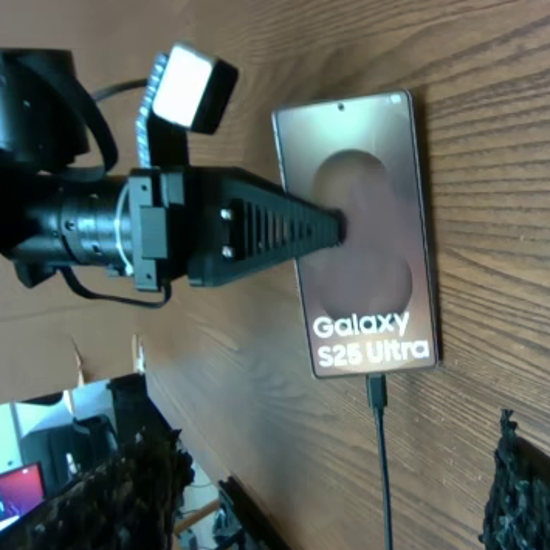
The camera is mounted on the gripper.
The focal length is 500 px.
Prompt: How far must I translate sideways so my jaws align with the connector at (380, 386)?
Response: Right: 2.5 cm

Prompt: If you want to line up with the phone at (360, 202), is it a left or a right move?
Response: Right

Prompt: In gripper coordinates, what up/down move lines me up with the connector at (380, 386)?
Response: Down: 13.0 cm

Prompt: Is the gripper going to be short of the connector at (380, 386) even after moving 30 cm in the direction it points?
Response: No

